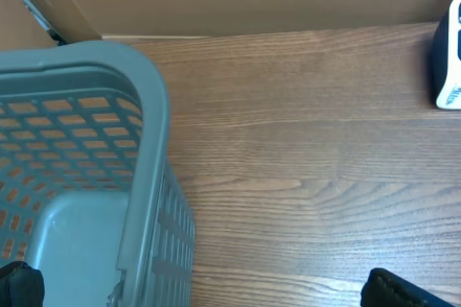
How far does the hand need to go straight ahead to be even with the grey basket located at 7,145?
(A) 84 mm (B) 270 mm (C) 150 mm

(B)

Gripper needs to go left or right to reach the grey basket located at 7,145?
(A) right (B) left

(B)

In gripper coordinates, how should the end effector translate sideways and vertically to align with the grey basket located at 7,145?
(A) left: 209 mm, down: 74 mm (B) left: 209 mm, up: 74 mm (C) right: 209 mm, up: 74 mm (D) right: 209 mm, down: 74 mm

(A)

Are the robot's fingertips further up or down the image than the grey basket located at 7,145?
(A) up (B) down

(B)

